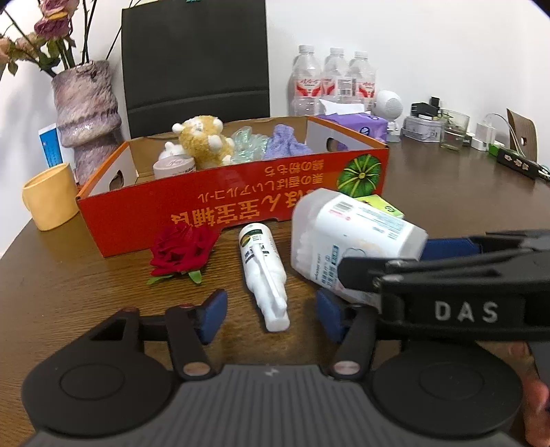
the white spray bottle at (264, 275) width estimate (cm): 2.7
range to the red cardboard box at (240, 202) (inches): 9.4
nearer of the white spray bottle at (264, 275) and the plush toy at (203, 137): white spray bottle
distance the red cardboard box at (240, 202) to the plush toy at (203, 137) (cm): 10.8
